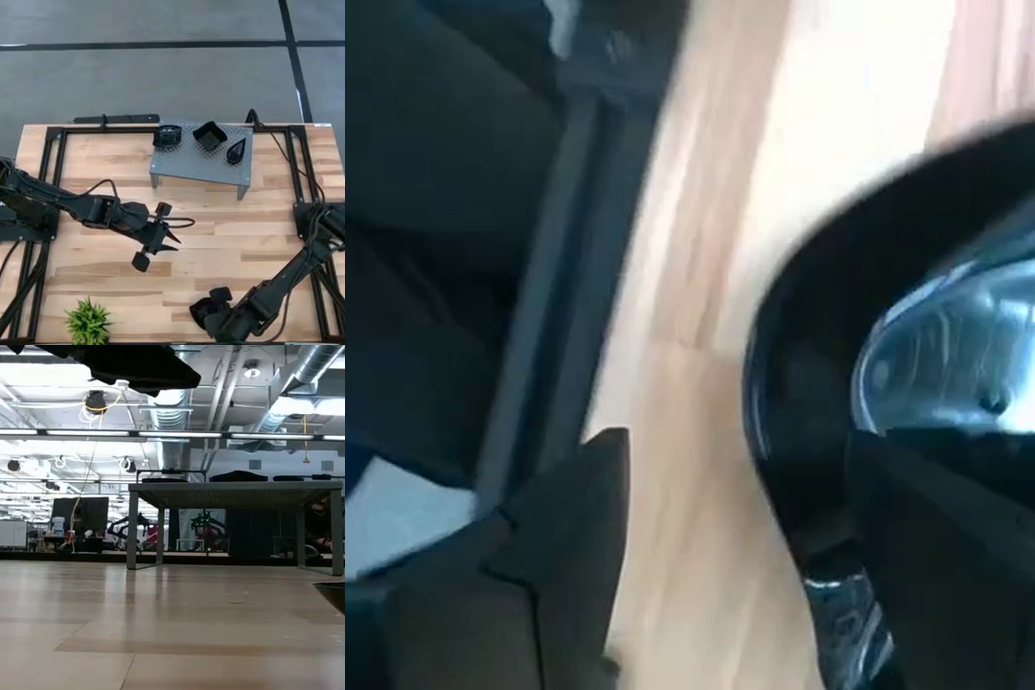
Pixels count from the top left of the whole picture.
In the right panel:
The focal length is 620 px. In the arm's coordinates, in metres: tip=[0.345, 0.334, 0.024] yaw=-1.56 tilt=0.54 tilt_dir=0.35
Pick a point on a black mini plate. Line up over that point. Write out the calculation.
Black mini plate: at (1024, 364)
Spot straight below the gripper: (744, 454)
Offset right in the image: about 0.048 m
Offset up in the image: about 0.015 m
Image right, in the arm's axes = (cos(yaw), sin(yaw)) = (cos(-1.56), sin(-1.56)) = (0.011, -1.000)
Image up, in the arm's axes = (-sin(yaw), cos(yaw)) = (1.000, 0.011)
Move = offset right * image right + offset up * image up = 0.048 * (0.011, -1.000) + 0.015 * (1.000, 0.011) = (0.016, -0.048) m
Target = tip + move = (0.345, 0.334) + (0.016, -0.048) = (0.361, 0.286) m
Length of the move = sqrt(0.016^2 + (-0.048)^2) = 0.051 m
Lined up before the move (within 0.02 m)? 0.051 >= 0.02, so no
